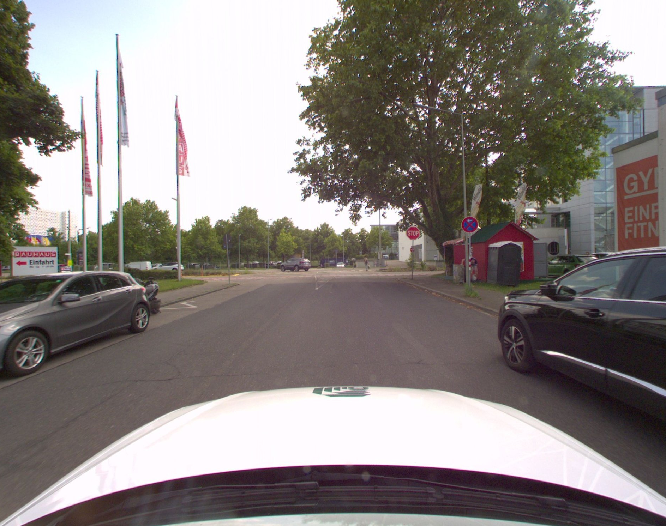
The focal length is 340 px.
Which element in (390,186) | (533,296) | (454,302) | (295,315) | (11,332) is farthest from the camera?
(390,186)

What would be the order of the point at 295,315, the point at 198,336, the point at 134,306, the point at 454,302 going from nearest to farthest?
the point at 198,336 < the point at 134,306 < the point at 295,315 < the point at 454,302

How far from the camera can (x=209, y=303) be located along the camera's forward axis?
12.6m

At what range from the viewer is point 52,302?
216 inches

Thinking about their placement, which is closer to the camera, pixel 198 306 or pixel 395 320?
pixel 395 320

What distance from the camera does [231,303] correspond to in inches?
479

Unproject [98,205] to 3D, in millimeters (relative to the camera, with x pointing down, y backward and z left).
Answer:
(-3136, -18979, 12944)

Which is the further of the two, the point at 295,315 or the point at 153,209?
the point at 153,209

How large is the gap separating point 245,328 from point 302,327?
4.19 feet

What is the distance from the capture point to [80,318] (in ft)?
19.5

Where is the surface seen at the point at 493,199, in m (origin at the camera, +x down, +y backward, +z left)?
(-4.47, -24.20, -11.44)

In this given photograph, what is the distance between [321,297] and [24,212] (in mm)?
20165

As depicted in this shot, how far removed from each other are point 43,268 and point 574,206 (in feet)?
231

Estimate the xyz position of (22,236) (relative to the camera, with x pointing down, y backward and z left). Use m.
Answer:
(-1.53, -19.76, 17.75)

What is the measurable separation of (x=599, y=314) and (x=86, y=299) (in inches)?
297

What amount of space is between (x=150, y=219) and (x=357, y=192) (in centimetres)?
6313

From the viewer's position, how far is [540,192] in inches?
888

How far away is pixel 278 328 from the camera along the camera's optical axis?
24.5ft

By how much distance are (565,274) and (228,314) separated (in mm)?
8120

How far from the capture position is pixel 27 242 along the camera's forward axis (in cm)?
2009

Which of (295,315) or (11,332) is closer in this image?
(11,332)

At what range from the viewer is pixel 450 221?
24.1 m

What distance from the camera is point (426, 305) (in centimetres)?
1073
